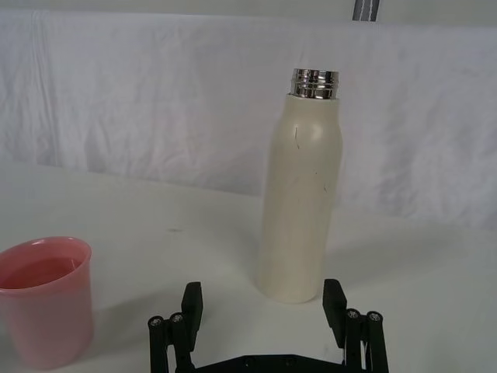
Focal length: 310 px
The bottle is roughly 6 cm across.
The camera is separated from the bottle by 25 cm.
End to end, the bottle spans about 23 cm.
